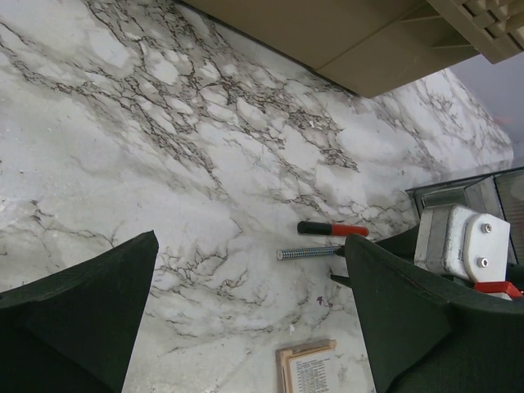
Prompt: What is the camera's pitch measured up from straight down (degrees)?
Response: 37

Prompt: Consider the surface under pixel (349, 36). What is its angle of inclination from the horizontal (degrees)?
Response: 85

